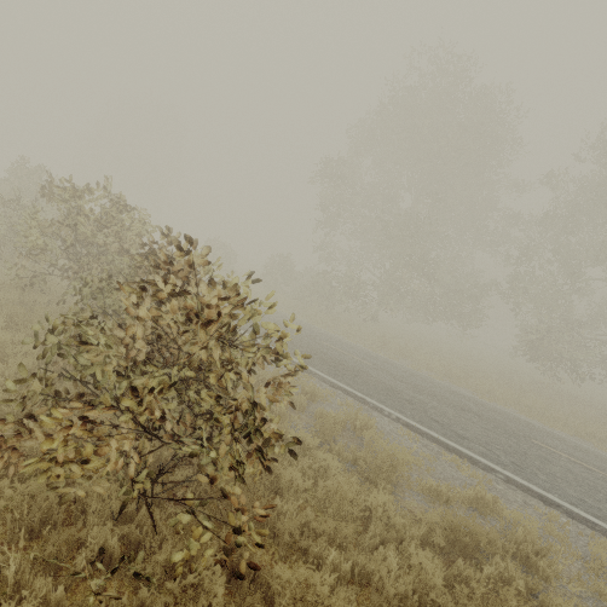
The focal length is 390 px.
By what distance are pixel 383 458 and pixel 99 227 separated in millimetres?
8177

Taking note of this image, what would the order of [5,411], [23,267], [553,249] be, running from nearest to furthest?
[5,411] < [23,267] < [553,249]

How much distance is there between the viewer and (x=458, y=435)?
9869 millimetres

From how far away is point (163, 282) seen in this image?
9.54 feet

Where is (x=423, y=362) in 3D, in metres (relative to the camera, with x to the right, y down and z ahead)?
(5.95, 2.93, 20.16)

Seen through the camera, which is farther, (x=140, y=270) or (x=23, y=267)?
(x=23, y=267)

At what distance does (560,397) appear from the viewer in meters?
22.9

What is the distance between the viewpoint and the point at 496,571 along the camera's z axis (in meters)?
5.10

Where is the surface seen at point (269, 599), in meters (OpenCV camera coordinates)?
(-0.34, 2.76, 3.65)

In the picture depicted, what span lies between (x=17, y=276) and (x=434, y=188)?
88.2ft

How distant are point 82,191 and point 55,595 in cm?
877

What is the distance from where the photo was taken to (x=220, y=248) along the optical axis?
33.2 m

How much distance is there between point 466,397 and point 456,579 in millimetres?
10413

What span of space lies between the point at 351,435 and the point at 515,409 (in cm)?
1185

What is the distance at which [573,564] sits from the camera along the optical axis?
6.25m

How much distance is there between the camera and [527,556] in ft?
18.7

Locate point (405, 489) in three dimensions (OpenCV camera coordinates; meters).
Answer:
(1.67, 3.09, 6.68)

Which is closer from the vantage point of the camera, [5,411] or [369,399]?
[5,411]

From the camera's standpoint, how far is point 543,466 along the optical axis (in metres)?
9.68

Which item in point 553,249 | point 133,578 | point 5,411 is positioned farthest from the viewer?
point 553,249

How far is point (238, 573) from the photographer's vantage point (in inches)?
132

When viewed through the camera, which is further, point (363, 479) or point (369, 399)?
point (369, 399)
